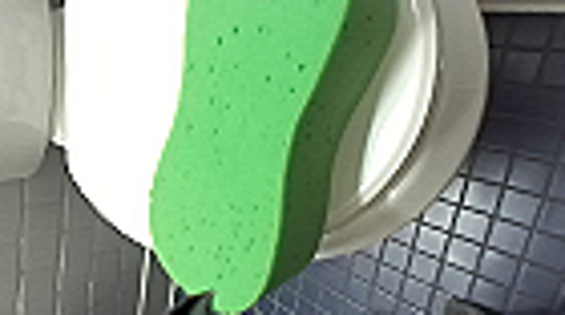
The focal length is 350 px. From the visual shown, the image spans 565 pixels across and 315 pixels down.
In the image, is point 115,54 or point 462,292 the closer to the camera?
point 115,54

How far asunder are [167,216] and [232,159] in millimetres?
75

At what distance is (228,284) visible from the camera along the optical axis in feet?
0.706

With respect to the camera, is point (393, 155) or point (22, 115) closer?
point (393, 155)

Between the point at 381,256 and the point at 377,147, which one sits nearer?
the point at 377,147

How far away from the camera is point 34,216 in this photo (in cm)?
75.2

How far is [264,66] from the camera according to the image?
19.2 cm

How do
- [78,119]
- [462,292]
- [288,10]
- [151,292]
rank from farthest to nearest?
[151,292] > [462,292] > [78,119] > [288,10]

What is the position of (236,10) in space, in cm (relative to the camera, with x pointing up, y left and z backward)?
(8.5, 2.7, -20.0)

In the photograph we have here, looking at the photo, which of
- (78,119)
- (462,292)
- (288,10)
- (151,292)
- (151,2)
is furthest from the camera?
(151,292)

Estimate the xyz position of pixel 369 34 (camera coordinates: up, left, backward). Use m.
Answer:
(0.065, -0.046, -0.187)

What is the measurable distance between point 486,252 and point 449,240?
5.5cm

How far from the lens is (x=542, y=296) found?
54.4 centimetres

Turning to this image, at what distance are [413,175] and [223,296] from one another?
14.6 cm

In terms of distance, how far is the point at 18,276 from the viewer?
2.494 feet

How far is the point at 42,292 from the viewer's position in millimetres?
810

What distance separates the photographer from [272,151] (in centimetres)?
19.2

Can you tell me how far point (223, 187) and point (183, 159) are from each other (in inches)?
1.61

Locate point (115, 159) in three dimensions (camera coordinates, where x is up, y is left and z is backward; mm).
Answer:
(-3, 210, -433)

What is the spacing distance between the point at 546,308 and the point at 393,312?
24.2cm

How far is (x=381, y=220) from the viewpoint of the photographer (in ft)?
0.869

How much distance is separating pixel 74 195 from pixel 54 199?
4.2 centimetres

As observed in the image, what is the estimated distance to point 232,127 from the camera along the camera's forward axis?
208 mm
